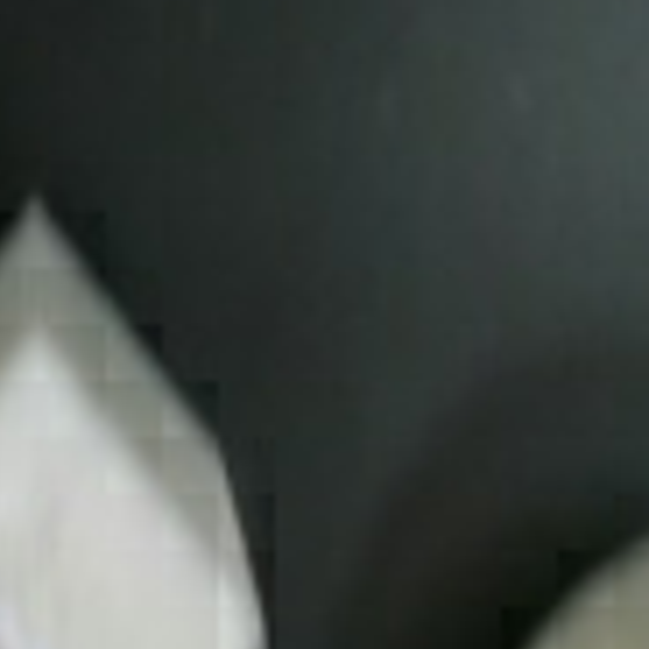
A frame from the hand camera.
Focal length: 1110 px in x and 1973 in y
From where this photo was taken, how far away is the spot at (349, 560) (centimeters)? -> 17.6 cm
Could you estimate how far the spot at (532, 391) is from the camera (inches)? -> 7.0 in
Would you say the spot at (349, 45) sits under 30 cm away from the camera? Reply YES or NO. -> YES
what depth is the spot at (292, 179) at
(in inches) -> 6.4 in
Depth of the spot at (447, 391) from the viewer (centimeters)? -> 17.5 cm
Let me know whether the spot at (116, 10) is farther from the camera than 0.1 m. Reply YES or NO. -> YES
